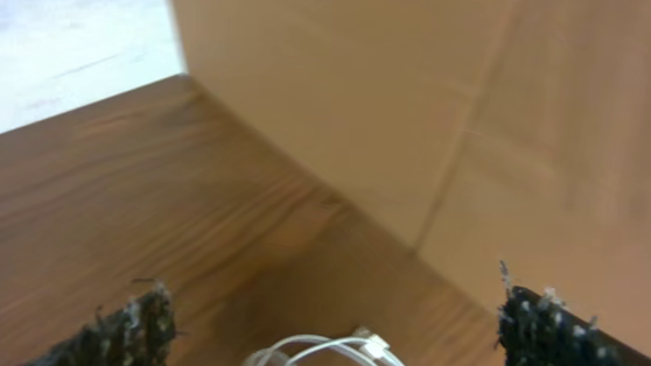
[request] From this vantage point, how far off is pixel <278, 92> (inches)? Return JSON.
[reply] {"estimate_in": 16}
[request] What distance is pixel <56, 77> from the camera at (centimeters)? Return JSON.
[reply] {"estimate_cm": 44}
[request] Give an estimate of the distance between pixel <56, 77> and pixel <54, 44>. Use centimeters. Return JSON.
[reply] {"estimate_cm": 4}
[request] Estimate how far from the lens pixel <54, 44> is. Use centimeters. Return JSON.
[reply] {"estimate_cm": 42}
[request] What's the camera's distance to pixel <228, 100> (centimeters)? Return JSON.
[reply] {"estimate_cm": 48}
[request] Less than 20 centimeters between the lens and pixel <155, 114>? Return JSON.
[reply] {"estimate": false}
